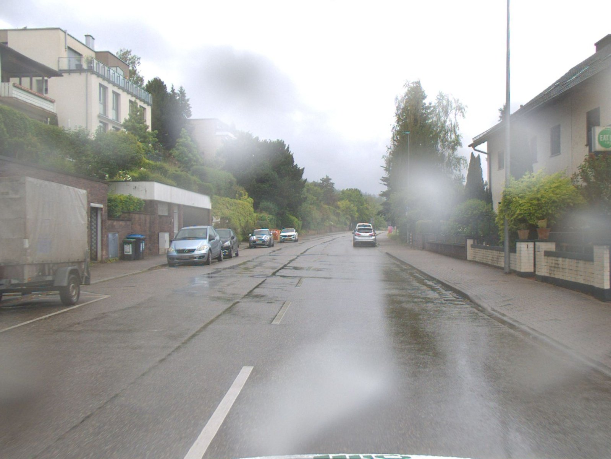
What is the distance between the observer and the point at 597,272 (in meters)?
12.8

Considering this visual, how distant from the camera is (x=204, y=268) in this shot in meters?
25.5

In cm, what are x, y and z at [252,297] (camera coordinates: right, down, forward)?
(-116, 142, 1363)

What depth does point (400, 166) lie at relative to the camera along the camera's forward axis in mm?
61640

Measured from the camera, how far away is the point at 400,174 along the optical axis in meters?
61.9

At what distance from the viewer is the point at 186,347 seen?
7.94m

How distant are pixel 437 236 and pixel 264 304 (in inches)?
949

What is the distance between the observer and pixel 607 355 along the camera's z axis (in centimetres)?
741

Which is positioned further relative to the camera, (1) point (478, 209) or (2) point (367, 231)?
(2) point (367, 231)

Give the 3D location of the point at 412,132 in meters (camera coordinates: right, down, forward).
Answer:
(10.74, -9.25, 61.19)

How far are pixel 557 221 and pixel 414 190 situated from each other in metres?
30.5

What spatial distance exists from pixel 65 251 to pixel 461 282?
9.81m

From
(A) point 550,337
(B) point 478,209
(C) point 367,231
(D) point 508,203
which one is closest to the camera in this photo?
(A) point 550,337

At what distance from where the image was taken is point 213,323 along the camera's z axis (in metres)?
9.80

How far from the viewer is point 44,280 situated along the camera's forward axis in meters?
12.0

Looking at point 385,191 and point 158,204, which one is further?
point 385,191

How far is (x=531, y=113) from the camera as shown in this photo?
27965 mm

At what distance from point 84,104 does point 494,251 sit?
138ft

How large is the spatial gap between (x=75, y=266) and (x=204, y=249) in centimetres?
1262

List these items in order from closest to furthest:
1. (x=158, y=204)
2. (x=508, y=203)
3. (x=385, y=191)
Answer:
(x=508, y=203) < (x=158, y=204) < (x=385, y=191)

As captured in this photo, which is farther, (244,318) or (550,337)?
(244,318)

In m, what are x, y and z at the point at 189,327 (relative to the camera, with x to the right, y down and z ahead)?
(-1.79, 1.43, 9.59)

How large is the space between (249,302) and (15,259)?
173 inches
